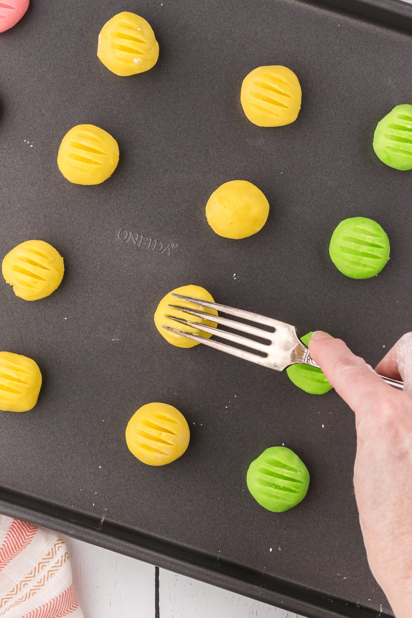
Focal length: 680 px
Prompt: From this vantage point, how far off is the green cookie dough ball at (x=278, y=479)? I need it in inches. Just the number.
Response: 14.4

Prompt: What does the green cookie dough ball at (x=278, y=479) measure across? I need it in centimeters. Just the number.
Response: 3.4

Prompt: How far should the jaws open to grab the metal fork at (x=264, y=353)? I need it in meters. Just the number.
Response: 0.023

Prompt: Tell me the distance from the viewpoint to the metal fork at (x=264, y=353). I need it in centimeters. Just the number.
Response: 36.0

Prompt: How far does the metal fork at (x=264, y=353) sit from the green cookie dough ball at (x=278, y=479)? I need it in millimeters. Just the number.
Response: 69

